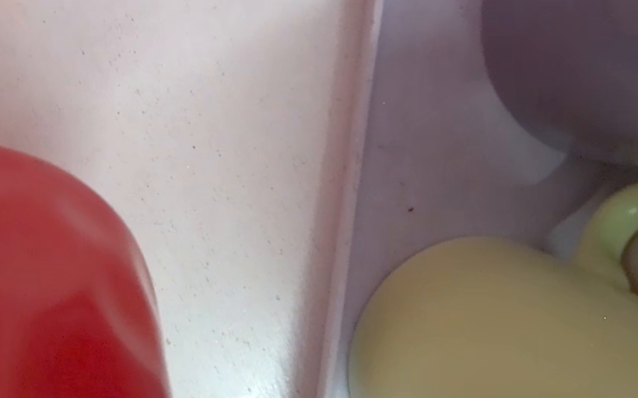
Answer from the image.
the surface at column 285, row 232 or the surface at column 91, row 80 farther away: the surface at column 285, row 232
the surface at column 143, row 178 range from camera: 15.7 cm
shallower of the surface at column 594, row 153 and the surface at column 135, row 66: the surface at column 135, row 66
